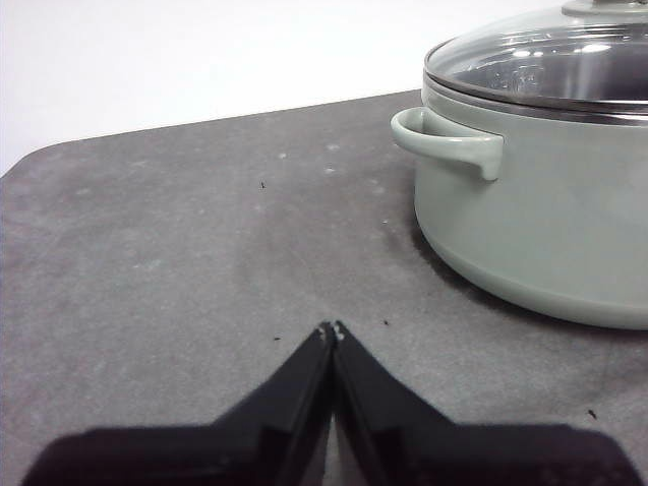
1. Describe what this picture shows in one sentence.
A pale green pot with a clear lid sits on a grey surface, with the dark fingers of a gripper at the bottom of the view.
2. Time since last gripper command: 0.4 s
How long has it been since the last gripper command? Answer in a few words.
0.4 seconds
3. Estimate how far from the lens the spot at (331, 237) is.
About 40.8 cm.
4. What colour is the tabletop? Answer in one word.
Grey
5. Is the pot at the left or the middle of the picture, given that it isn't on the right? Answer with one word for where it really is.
Right
